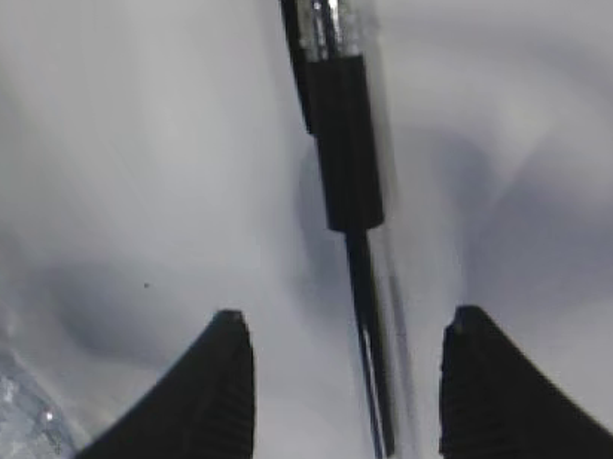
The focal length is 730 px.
how much sideways and how much vertical for the gripper to target the black pen at pixel <322, 23>
a: left by 0.1 inches, down by 1.8 inches
b: left by 0.1 inches, up by 1.8 inches
=> b
Along the gripper's forward direction, how far do the fingertips have left to the black pen at pixel <322, 23>?
=> 0.9 inches
